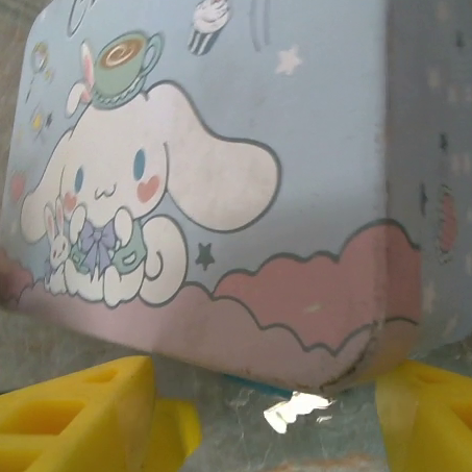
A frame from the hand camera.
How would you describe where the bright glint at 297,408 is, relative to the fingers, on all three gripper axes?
The three-part move needed to put the fingertips on the bright glint at 297,408 is 0.012 m to the right, 0.056 m down and 0.037 m forward.
